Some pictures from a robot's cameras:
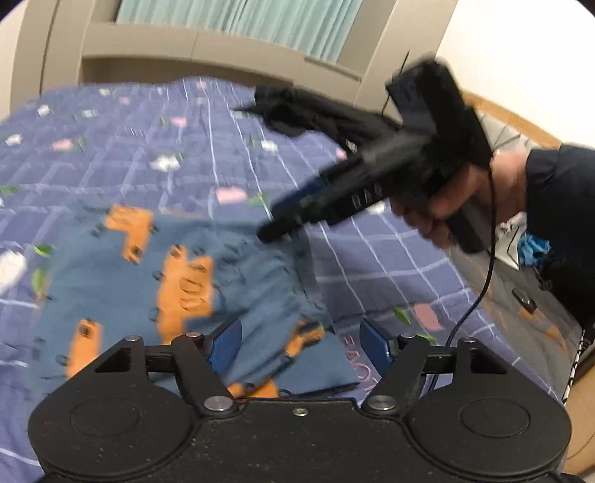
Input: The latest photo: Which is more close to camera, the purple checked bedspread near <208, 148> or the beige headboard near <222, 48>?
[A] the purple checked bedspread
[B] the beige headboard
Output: A
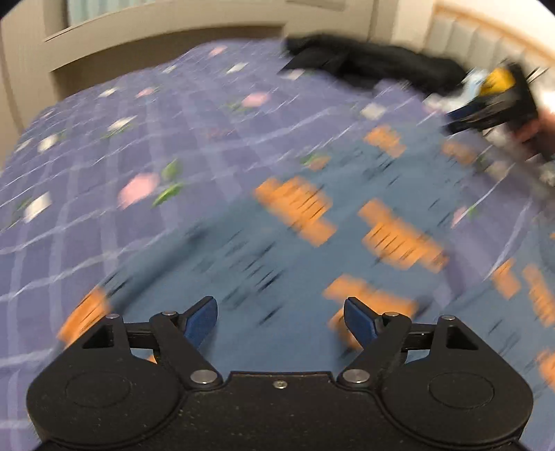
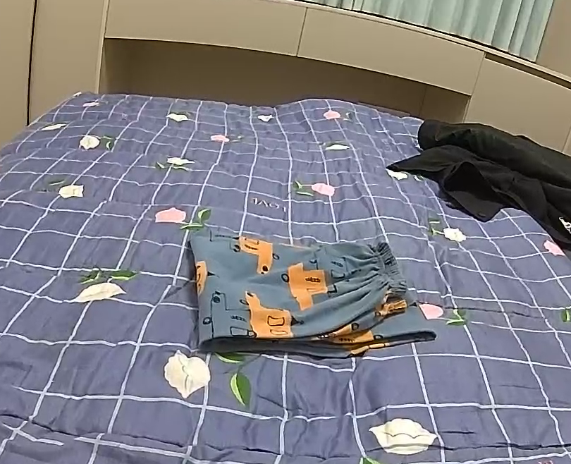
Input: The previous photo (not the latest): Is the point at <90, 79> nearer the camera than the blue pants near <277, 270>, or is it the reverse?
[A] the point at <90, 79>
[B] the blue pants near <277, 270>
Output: B
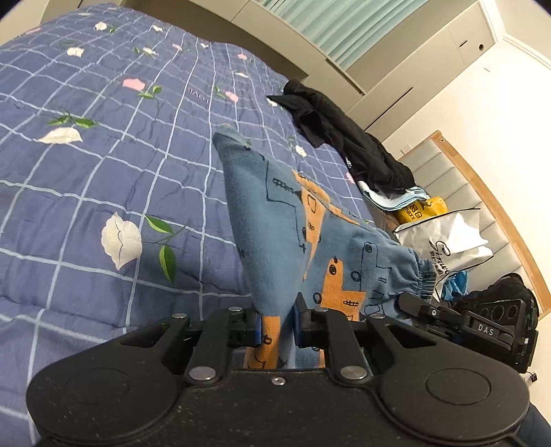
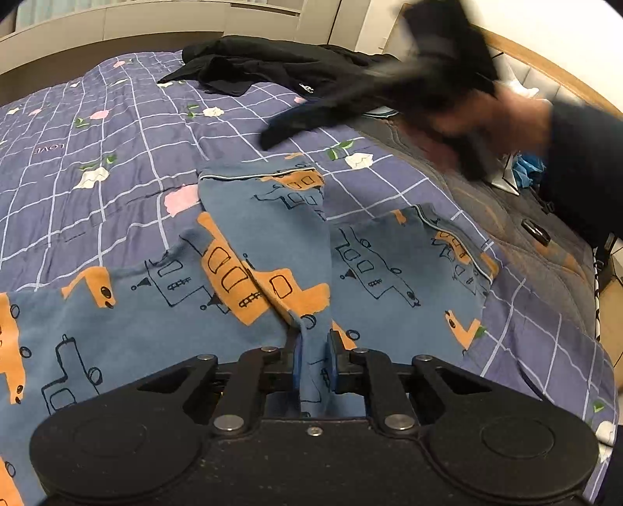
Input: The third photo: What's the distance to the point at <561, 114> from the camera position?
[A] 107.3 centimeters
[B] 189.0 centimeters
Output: B
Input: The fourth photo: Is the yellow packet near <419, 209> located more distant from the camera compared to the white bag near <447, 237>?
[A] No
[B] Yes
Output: B
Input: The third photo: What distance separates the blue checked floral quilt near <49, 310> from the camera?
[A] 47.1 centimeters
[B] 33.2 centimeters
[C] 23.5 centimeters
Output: A
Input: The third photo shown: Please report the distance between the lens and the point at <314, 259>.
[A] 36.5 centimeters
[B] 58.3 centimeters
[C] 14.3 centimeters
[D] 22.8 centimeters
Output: B
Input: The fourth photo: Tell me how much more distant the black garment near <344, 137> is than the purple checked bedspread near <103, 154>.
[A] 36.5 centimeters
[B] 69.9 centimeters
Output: B
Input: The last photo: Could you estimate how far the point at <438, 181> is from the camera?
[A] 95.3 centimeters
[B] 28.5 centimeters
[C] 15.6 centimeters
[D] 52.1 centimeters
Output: D
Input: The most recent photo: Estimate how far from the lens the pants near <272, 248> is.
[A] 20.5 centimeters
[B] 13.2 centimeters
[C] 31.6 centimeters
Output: A
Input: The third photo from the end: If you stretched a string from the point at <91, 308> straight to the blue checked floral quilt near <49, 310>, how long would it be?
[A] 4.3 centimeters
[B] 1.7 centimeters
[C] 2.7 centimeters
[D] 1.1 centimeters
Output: A
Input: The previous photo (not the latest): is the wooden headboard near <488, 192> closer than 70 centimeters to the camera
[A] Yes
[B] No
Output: B
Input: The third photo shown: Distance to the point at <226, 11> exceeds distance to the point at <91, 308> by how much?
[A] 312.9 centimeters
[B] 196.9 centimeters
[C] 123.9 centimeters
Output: C
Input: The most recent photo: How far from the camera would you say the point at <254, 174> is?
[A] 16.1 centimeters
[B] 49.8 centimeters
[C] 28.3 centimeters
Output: C
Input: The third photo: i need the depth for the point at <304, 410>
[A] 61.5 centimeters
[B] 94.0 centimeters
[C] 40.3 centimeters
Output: C
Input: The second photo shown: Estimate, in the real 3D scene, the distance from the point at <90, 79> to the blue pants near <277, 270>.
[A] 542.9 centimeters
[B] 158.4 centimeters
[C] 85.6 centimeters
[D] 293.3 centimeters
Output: B
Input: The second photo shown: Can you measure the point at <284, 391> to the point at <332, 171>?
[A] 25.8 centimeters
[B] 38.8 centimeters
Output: A
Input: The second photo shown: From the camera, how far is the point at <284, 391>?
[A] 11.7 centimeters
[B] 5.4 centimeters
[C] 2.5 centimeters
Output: B
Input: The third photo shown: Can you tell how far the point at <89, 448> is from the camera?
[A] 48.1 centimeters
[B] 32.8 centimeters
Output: B
